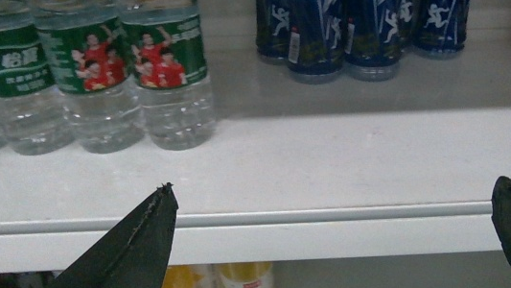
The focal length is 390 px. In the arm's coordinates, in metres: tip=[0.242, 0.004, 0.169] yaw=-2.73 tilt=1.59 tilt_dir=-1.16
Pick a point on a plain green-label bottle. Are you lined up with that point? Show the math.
Plain green-label bottle: pixel (11, 63)
Where the gripper would land, going straight down: below the picture
Gap right in the picture ≈ -0.235 m
Gap up in the picture ≈ 0.213 m
Picture right, in the arm's axes = (cos(yaw), sin(yaw)) = (cos(-2.73), sin(-2.73)) = (-0.916, -0.400)
Picture up, in the arm's axes = (-sin(yaw), cos(yaw)) = (0.400, -0.916)
Move = gap right × picture right + gap up × picture up = -0.235 × (-0.916, -0.400) + 0.213 × (0.400, -0.916) = (0.300, -0.101) m
Goal = tip + move = (0.242, 0.004) + (0.300, -0.101) = (0.542, -0.097) m
Length of the move = √(0.300² + (-0.101)²) = 0.317 m
Lined up (within 0.02 m)? 0.317 ≥ 0.02, so no
